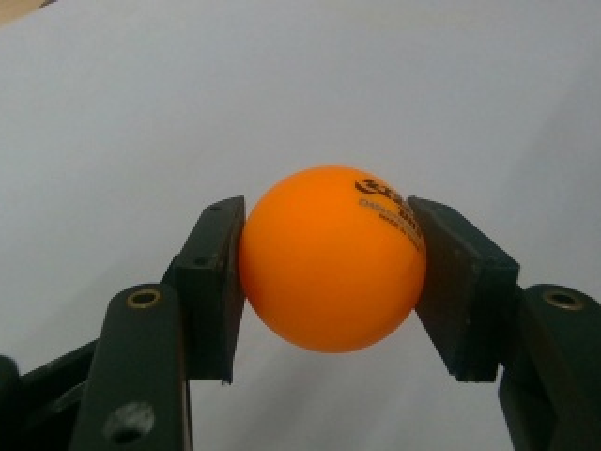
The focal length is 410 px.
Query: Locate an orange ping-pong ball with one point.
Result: [333, 260]
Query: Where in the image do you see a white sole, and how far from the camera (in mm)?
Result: not visible
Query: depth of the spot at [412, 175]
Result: 200 mm
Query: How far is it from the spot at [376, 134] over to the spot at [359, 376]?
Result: 122 mm
